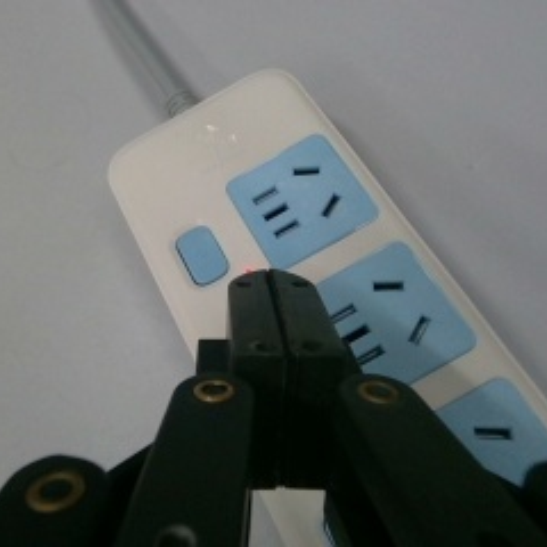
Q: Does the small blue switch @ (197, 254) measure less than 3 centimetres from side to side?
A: yes
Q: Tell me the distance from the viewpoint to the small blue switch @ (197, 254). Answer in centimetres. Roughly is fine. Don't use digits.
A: fifteen centimetres
